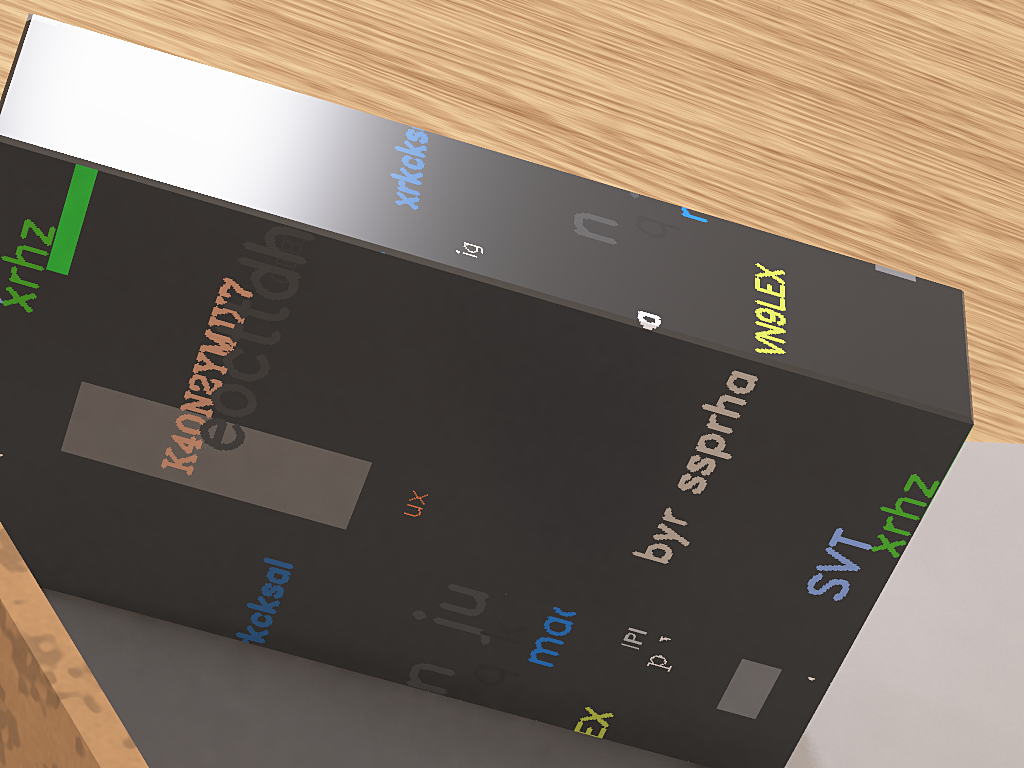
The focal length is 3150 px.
[INFO] foreground pick, the spot at pixel (962, 707) vs the spot at pixel (144, 353): The spot at pixel (144, 353).
[INFO] the spot at pixel (236, 275) depth value: 0.536 m.
[INFO] the spot at pixel (589, 653) depth value: 0.588 m.
[INFO] Euclidean distance the spot at pixel (391, 581) to the spot at pixel (589, 653): 0.040 m.
